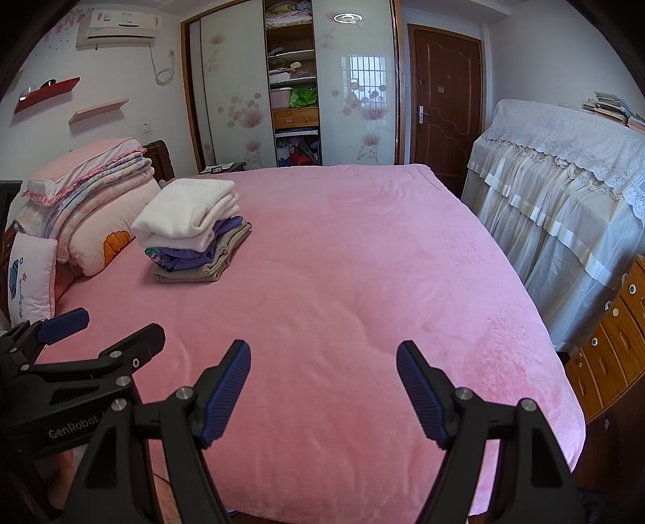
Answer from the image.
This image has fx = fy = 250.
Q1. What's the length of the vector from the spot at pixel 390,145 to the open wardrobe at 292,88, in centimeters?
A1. 111.9cm

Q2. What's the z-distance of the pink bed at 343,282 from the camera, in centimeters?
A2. 57.7cm

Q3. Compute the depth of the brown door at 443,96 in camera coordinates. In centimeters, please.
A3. 199.2cm

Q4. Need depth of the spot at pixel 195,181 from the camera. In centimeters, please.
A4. 70.3cm

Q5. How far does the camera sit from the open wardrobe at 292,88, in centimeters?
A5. 188.3cm

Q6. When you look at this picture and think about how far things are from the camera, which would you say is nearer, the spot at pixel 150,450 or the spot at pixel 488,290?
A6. the spot at pixel 150,450

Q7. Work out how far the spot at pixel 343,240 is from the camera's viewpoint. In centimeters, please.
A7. 73.8cm

